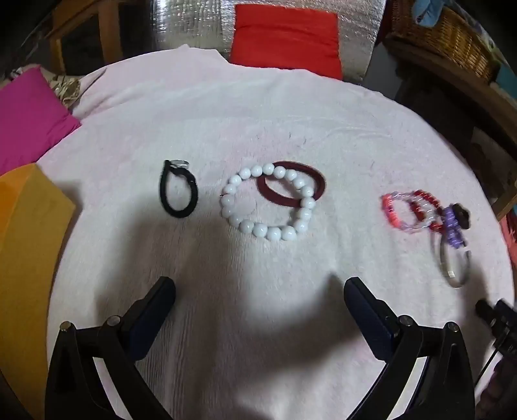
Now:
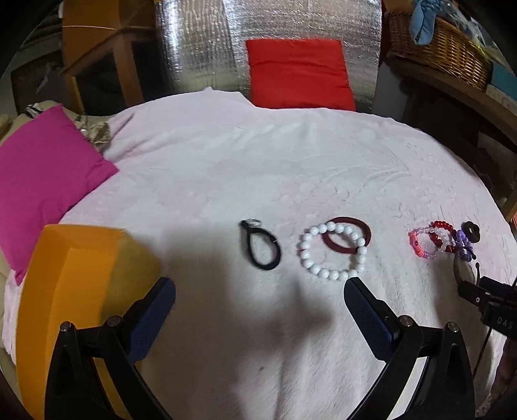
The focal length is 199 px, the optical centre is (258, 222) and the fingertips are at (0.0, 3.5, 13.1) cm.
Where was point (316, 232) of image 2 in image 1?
[248, 174]
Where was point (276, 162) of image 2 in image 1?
[226, 107]
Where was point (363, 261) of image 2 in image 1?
[306, 217]
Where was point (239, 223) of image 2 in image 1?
[164, 165]
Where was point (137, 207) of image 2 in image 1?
[78, 155]
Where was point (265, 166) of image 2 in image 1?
[213, 110]
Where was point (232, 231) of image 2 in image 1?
[155, 173]
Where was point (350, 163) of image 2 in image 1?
[317, 115]
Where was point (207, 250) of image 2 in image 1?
[123, 193]
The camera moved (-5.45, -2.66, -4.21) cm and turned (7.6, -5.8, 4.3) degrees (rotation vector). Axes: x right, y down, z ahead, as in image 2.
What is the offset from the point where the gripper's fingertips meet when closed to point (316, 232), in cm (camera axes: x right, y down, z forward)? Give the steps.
Same point in image 1: (248, 174)
Lens distortion: small
Without the rotation = (248, 174) rotated by (-7.6, 5.8, -4.3) degrees = (266, 201)
Disparity in x = 266 - 316 = -50 px
Pixels from centre = 266 - 258 = 8 px
Depth = (focal length · move right - pixels from centre · move ahead) / disparity = (199 · (-5.45) - 8 · (-4.21)) / (-50) = (-1084.55 - (-33.68)) / (-50) = -1050.87 / (-50) = 21.0 cm
Right of the camera ≈ 6.4 cm
Down from the camera ≈ 1.1 cm
Offset = (right, down, depth) - fingertips = (6.4, 1.1, 21.0) - (0.0, 3.5, 13.1) = (6.4, -2.4, 7.9) cm
Would closing now pinch that exact spot? no
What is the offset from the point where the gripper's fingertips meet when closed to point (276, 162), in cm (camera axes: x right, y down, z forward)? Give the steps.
Same point in image 1: (226, 107)
Lens distortion: too large to triangulate
Estimated depth ≈ 30.0 cm
Right of the camera ≈ 2.8 cm
Down from the camera ≈ -9.3 cm
Offset = (right, down, depth) - fingertips = (2.8, -9.3, 30.0) - (0.0, 3.5, 13.1) = (2.8, -12.8, 16.9) cm
Would closing now pinch that exact spot? no
